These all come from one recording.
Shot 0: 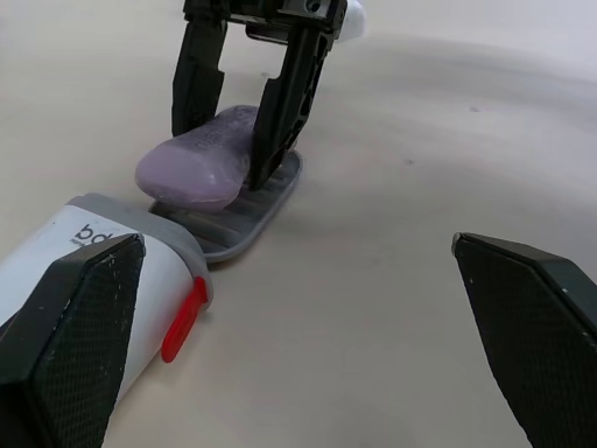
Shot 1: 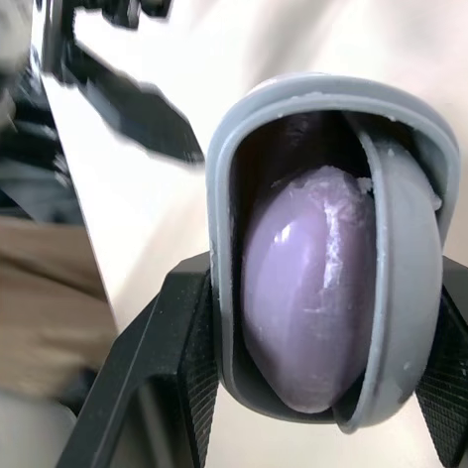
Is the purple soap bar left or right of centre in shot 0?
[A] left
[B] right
[A] left
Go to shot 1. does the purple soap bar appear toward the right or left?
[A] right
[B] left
[A] right
